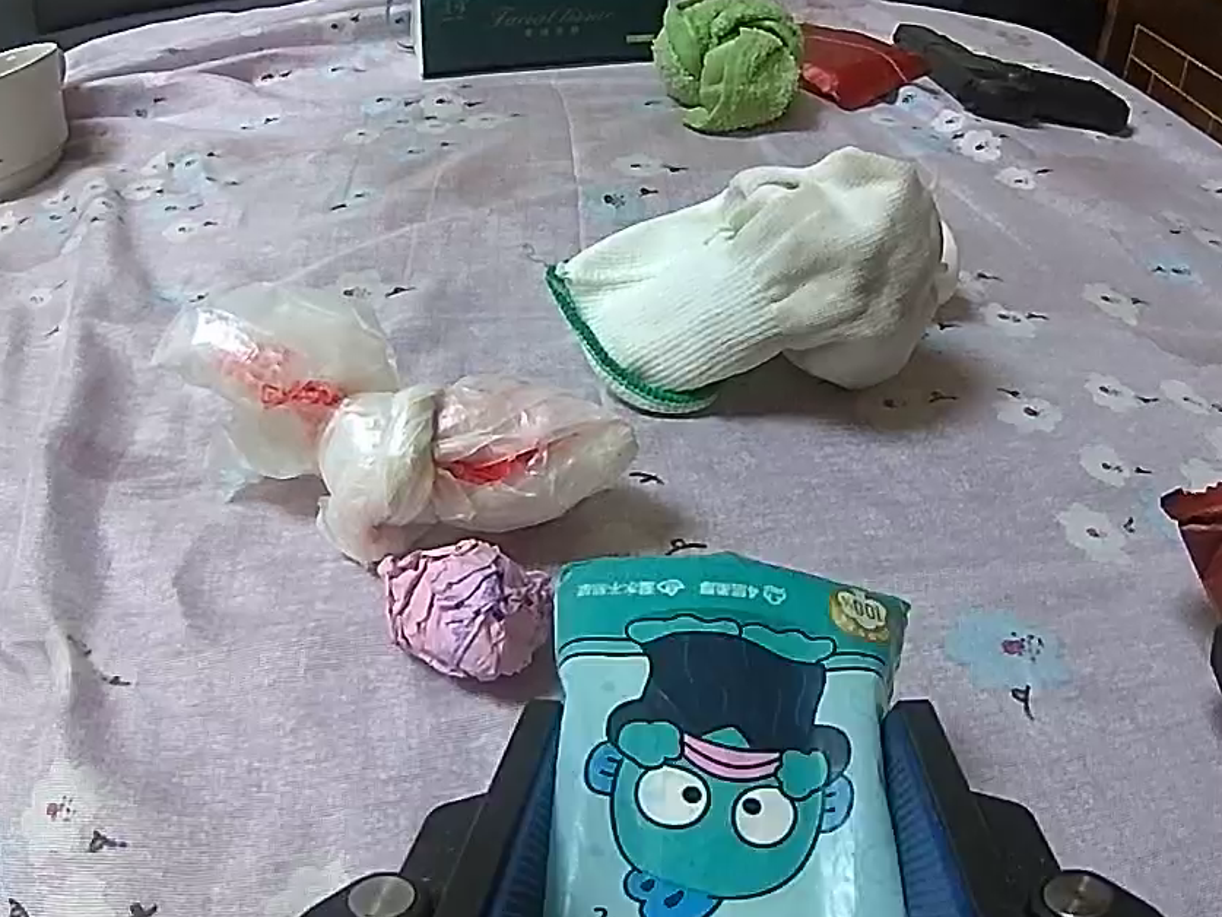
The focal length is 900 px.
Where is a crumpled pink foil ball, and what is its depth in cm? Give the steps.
Position in the image: (460, 611)
Edge pixels: (458, 543), (485, 682)
Size in the image = √((485 - 458)² + (682 - 543)²) = 142 px
True size ≈ 2.5 cm
Depth = focal length × true size / size in the image = 900 × 2.5 / 142 = 15.8 cm
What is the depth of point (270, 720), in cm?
15.1
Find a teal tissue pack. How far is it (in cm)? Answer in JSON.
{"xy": [738, 822], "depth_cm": 10.0}
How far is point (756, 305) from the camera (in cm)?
21.5
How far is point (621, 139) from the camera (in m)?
0.388
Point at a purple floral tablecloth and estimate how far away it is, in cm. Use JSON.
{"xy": [8, 545], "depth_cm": 17.0}
